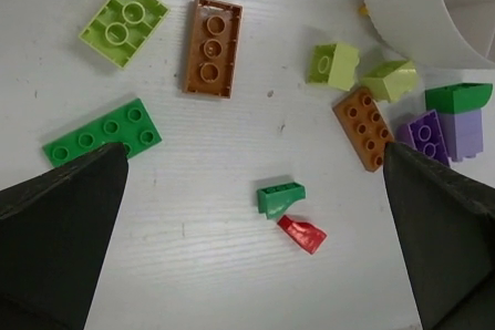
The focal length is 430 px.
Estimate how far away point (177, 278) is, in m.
0.299
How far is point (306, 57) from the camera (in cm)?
33.0
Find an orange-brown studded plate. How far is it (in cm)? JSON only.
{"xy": [217, 20], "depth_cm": 29.3}
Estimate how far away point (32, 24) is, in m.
0.254
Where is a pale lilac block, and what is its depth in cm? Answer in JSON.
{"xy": [461, 129], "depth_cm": 35.9}
